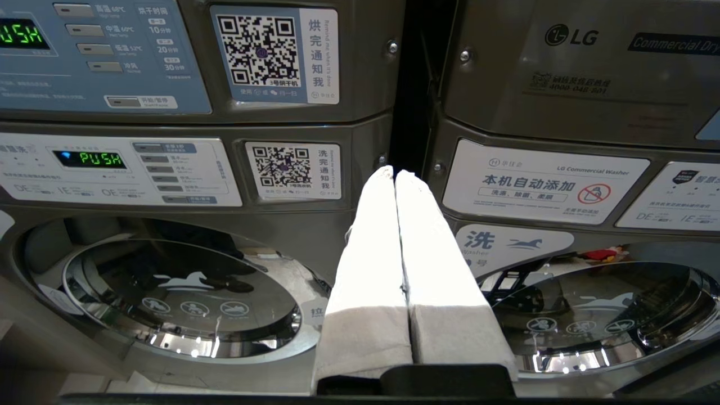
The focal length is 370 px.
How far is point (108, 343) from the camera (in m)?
0.891
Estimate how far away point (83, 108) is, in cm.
34.8
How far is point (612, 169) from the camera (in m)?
0.379
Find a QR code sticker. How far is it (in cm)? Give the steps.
Location: (259, 35)
Endpoints: (224, 50), (298, 50)
Size in pixels = 298 − 224 = 74 px
Actual size ≈ 6.1 cm
Depth = focal length × actual size ÷ size in pixels = 370 × 6.1 ÷ 74 = 30.5 cm
